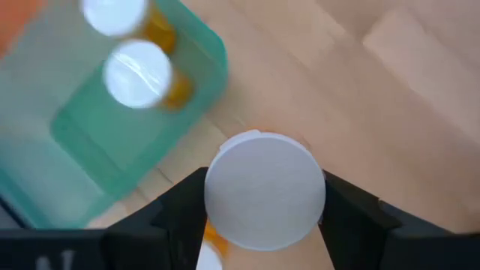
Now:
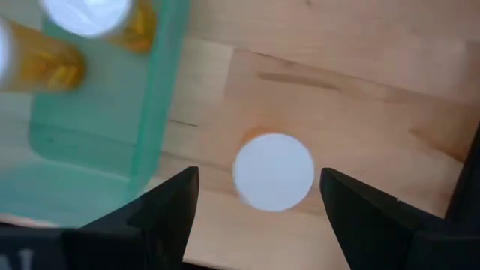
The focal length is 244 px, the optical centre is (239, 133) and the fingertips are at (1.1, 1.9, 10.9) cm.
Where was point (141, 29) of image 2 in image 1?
[174, 96]
